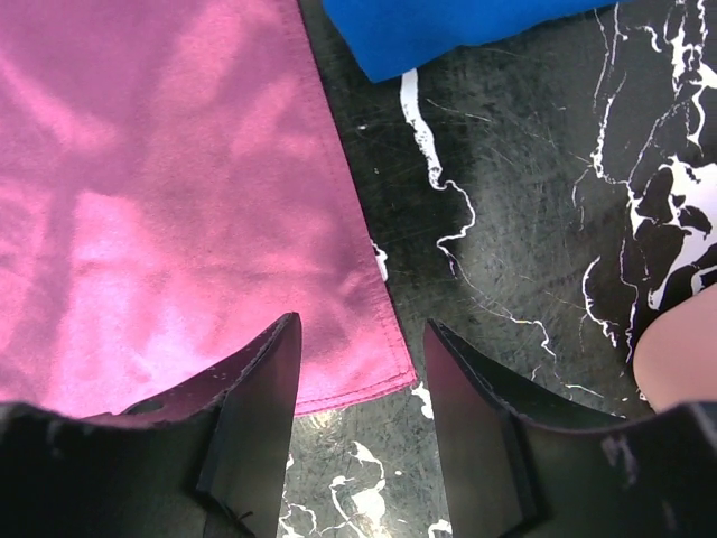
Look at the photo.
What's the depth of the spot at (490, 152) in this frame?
159 millimetres
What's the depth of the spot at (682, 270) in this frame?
169 millimetres
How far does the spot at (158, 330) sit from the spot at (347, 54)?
134 millimetres
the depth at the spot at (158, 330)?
186 millimetres
